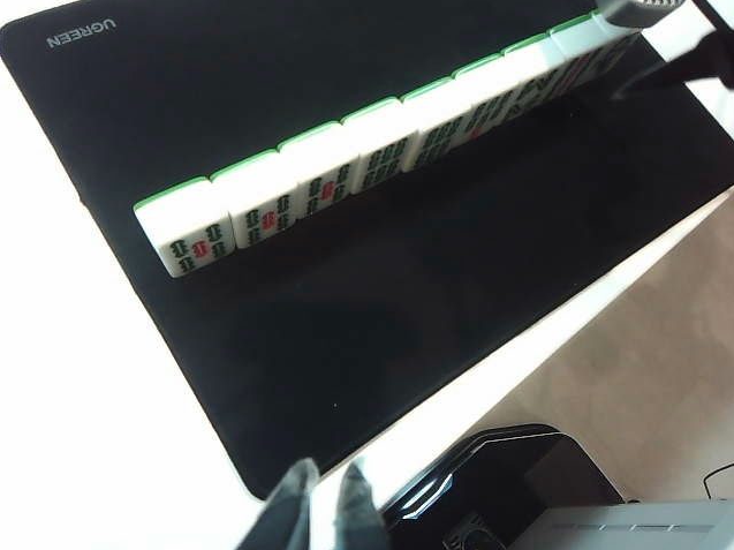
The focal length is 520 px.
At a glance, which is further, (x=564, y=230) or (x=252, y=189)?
(x=564, y=230)

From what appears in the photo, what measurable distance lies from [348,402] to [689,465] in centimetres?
116.6

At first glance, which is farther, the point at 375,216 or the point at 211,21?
the point at 211,21

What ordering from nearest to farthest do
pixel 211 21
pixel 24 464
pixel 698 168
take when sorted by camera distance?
pixel 24 464 < pixel 211 21 < pixel 698 168

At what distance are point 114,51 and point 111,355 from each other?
167 millimetres

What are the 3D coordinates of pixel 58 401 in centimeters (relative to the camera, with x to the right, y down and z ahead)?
(-13.5, 5.5, 23.2)

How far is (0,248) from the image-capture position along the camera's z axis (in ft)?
0.818

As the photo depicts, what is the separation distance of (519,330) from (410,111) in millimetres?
126

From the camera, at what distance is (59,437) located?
22.8cm

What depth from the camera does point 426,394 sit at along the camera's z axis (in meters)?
0.256

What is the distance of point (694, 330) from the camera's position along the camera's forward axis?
3.993 feet

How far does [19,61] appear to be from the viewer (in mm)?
279

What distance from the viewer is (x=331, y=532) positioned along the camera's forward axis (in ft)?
0.763

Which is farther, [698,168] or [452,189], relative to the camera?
[698,168]

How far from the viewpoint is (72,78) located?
28.0cm

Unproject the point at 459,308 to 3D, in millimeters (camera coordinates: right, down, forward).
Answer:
(48, 18, 273)

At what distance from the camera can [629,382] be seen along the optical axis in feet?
3.770

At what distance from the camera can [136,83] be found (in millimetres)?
286

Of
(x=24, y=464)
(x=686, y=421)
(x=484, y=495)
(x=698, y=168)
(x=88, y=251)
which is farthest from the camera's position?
(x=686, y=421)

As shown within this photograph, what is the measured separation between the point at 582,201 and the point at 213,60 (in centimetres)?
22.7

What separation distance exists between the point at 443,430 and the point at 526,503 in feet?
2.424

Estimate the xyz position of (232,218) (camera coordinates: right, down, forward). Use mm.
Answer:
(-58, -25, 229)

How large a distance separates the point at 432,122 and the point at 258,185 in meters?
0.091
